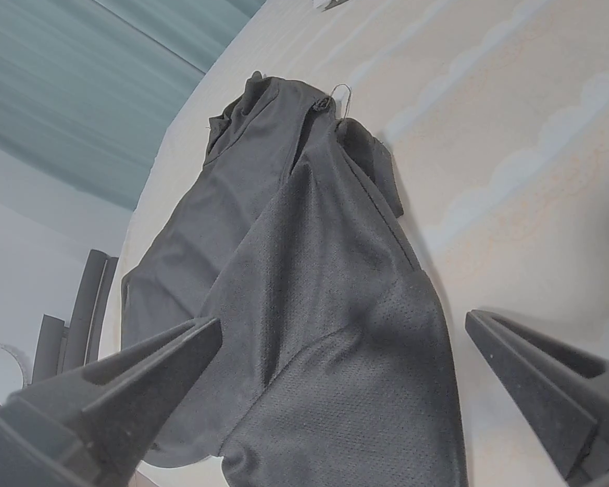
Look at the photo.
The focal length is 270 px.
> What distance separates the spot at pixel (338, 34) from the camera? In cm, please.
It's roughly 25 cm from the lens.
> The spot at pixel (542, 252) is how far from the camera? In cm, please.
The spot at pixel (542, 252) sits about 8 cm away.
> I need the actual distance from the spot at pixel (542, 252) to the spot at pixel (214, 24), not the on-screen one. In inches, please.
My estimate is 67 in.
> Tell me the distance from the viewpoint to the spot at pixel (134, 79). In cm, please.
The depth is 136 cm.
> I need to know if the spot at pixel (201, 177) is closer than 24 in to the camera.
Yes
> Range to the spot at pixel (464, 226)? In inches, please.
Approximately 4 in.
